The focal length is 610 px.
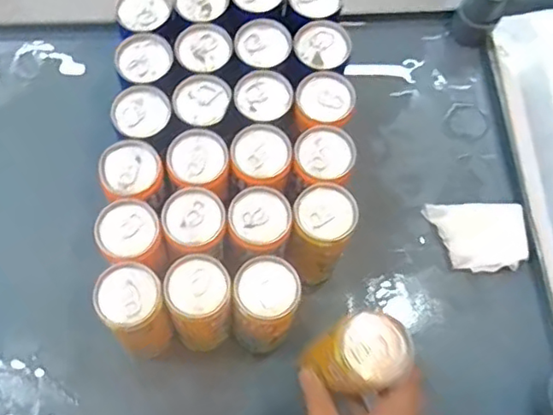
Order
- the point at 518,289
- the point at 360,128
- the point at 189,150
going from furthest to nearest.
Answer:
the point at 360,128, the point at 518,289, the point at 189,150

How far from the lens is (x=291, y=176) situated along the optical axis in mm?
575

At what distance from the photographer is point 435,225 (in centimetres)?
68.3

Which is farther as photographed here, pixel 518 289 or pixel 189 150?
pixel 518 289

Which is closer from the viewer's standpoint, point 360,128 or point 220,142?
point 220,142

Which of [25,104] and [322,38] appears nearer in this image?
[322,38]

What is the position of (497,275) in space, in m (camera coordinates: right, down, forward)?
(0.232, 0.071, 0.664)

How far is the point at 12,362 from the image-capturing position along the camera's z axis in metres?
0.608

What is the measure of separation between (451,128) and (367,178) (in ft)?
0.394

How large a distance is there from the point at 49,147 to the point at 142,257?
0.276 meters

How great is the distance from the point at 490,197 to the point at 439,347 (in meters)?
0.178

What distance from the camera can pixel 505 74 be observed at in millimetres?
775

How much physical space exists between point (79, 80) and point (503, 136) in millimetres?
509

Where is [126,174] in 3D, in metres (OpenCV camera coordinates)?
(-0.133, -0.029, 0.532)

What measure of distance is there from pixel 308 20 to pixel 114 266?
30.4 centimetres

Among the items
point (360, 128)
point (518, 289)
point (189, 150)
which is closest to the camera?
point (189, 150)

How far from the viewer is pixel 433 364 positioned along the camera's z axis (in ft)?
2.187

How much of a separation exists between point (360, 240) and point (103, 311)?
0.317 metres

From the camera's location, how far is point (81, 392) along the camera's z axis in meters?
0.599

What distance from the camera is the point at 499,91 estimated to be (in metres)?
0.763

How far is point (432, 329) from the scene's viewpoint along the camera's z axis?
67.2 cm

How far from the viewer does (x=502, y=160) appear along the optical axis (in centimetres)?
72.5

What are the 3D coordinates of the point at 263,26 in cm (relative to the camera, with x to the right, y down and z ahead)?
(-1.3, -17.4, 59.2)
